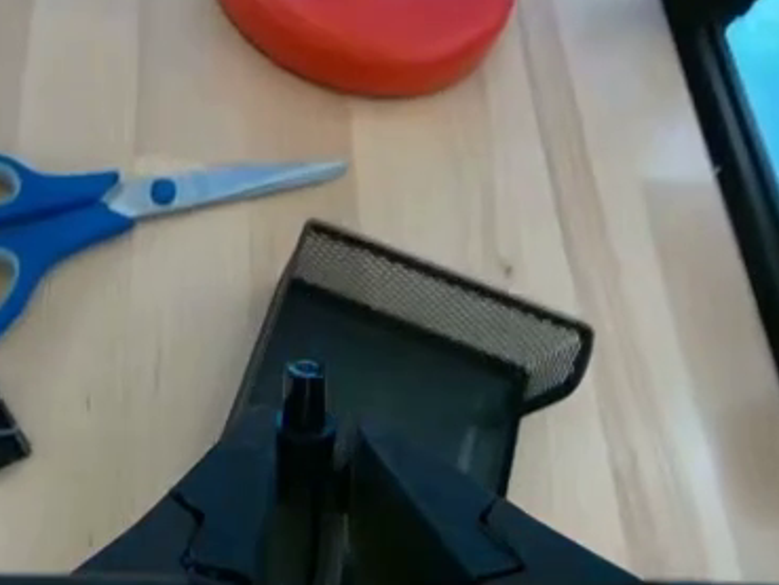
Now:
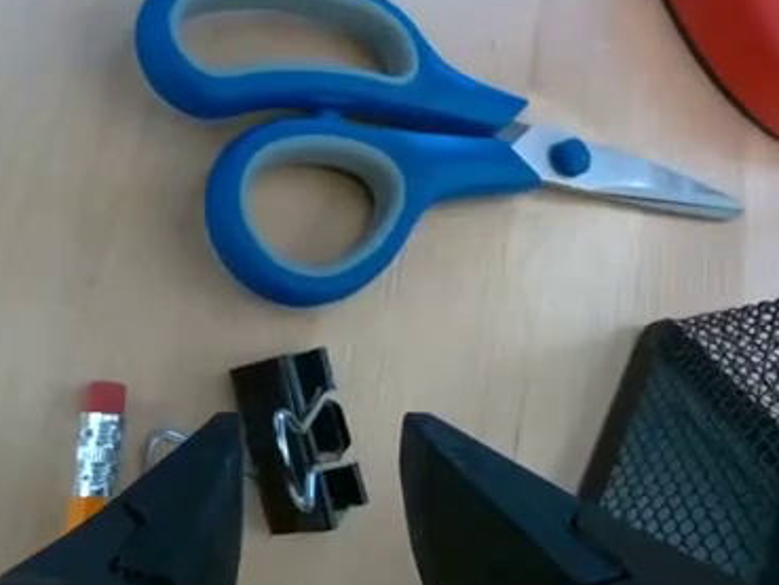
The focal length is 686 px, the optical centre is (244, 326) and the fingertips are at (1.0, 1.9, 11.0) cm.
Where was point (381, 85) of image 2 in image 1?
out of view
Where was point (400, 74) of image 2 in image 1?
[11, 195]
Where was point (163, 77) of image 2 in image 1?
out of view
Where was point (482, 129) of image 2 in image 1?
[86, 202]
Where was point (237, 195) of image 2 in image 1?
out of view
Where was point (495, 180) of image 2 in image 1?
[100, 230]
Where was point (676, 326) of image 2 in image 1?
[290, 269]
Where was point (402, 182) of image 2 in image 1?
[16, 260]
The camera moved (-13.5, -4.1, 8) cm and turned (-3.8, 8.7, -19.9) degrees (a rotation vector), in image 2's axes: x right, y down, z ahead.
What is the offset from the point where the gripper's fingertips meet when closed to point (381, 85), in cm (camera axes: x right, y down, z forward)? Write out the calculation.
In image 1: out of view, so can't triangulate
Depth ≈ 15.1 cm
Right of the camera = (x - centre x) × depth / focal length = (381 - 244) × 15.1 / 686 = 3.0 cm
Down from the camera = (y - centre y) × depth / focal length = (85 - 326) × 15.1 / 686 = -5.3 cm
Offset = (right, down, depth) - fingertips = (3.0, -5.3, 15.1) - (1.0, 1.9, 11.0) = (2.0, -7.2, 4.1) cm
Between the fingers? no
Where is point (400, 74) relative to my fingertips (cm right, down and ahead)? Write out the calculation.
In image 1: (11, 195)
Lens distortion: small
With the camera's turn undone = (11, 195) rotated by (3.8, -8.7, 19.9) degrees = (-43, 42)
Shift in x = -43 - 400 = -443 px
Pixels from centre = -43 - 244 = -287 px
Depth = (focal length × move right - pixels from centre × move ahead) / shift = (686 × (-13.5) - (-287) × 8) / (-443) = (-9261 - (-2296)) / (-443) = -6965 / (-443) = 15.7 cm
Right of the camera = (x - centre x) × depth / focal length = (400 - 244) × 15.7 / 686 = 3.6 cm
Down from the camera = (y - centre y) × depth / focal length = (74 - 326) × 15.7 / 686 = -5.8 cm
Offset = (right, down, depth) - fingertips = (3.6, -5.8, 15.7) - (1.0, 1.9, 11.0) = (2.6, -7.7, 4.7) cm
Between the fingers? no
